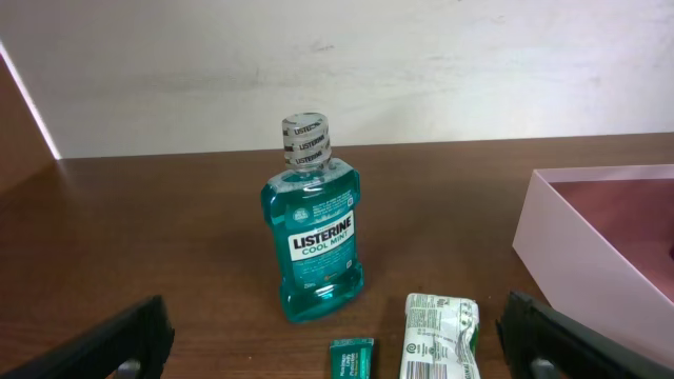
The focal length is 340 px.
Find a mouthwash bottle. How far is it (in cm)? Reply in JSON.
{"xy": [312, 193], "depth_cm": 23.8}
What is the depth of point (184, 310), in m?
0.32
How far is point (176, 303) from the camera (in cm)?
32.2
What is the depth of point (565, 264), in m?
0.27
